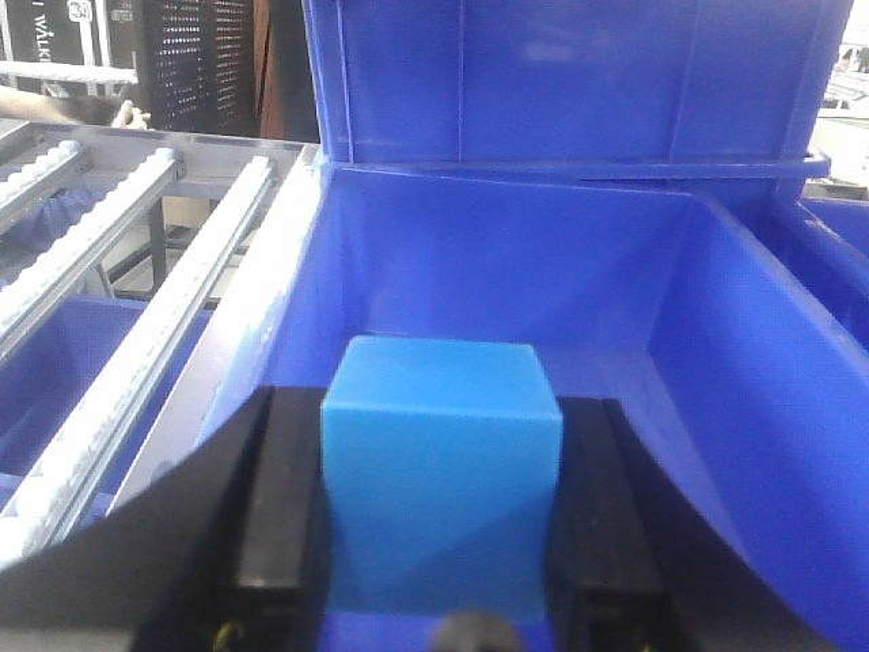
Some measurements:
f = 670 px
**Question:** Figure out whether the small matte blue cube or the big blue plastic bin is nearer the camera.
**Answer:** The small matte blue cube

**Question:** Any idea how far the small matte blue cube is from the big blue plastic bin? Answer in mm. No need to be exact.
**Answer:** 478 millimetres

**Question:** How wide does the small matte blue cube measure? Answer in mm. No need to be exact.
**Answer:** 33 millimetres

